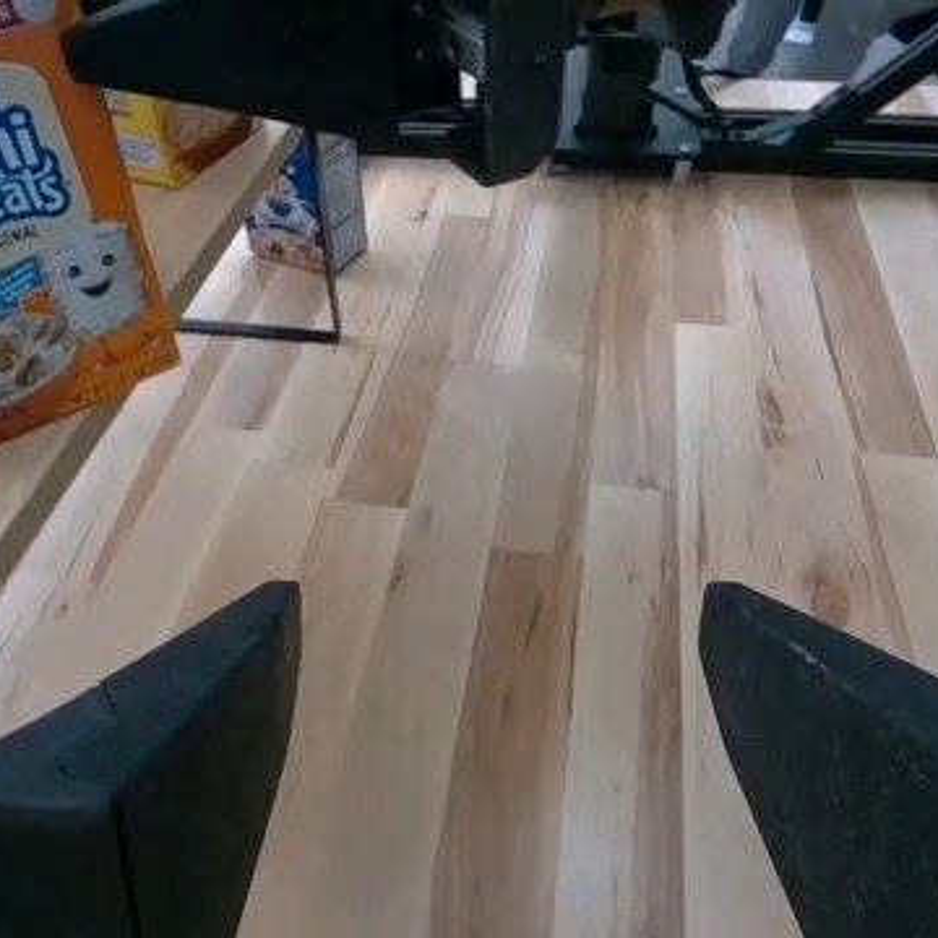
Tell me if the yellow box at (178, 139) is further right than the fingers. no
In the wrist camera's image, what's the vertical gap between the yellow box at (178, 139) and the gripper's pointing direction? [inches] up: 2.7 inches
How far must the end effector move forward until its tips are level with the yellow box at (178, 139)? [inches] approximately 10.9 inches
